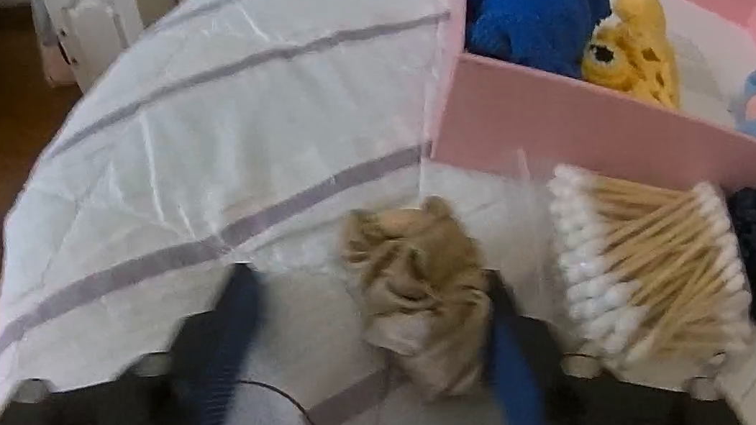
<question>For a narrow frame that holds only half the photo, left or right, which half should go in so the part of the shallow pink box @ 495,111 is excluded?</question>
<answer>left</answer>
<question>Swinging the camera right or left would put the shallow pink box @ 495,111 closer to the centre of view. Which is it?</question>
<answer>right</answer>
